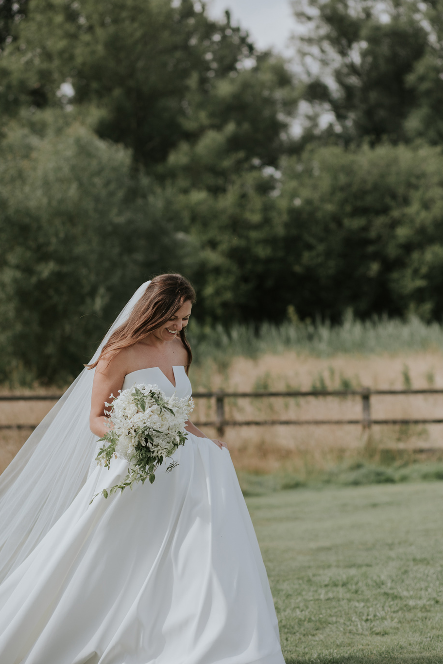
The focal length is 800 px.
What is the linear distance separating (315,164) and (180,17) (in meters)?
9.71

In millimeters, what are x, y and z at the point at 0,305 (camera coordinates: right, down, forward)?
(-5589, -664, 20328)

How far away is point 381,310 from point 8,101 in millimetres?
17398

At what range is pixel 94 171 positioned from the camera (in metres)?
21.9

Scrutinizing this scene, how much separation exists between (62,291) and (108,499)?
17.8m

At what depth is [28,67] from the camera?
3077 cm

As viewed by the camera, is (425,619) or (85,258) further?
(85,258)

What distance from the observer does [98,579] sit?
3.72 metres

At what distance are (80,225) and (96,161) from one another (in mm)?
2099

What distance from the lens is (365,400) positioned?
12632mm

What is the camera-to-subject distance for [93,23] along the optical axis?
31.2 metres

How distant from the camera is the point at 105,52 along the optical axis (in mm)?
31026

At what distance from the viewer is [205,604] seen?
357cm

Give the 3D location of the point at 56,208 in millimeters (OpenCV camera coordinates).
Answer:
(-4274, -3211, 20793)

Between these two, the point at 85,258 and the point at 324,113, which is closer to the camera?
the point at 85,258

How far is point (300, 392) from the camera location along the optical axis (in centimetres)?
1258

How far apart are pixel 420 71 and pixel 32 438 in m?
34.9

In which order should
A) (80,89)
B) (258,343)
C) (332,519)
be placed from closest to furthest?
(332,519) → (258,343) → (80,89)

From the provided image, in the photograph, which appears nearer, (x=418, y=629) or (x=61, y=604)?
(x=61, y=604)

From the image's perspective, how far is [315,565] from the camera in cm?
692

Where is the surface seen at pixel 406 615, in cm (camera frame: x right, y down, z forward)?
(120, 184, 522)

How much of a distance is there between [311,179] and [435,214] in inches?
213

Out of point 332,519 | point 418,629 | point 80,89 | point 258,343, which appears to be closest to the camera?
point 418,629
